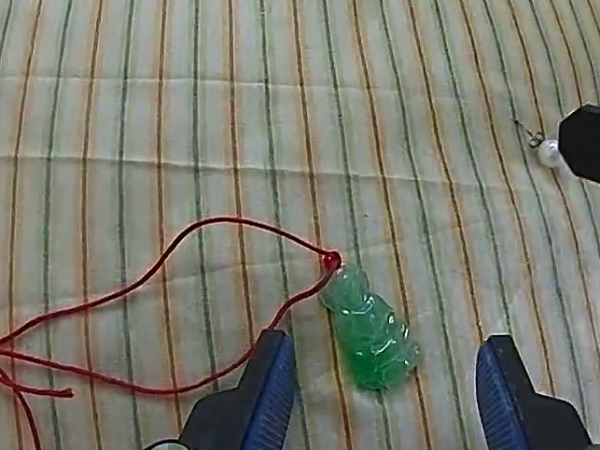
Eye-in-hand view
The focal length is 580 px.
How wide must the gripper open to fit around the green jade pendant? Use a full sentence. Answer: The breadth of the green jade pendant is about 1.6 cm.
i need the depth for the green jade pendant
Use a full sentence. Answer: The green jade pendant appears at a camera distance of 13.0 cm.
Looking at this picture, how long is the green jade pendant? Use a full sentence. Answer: A ruler laid along the green jade pendant would read about 2.9 cm.
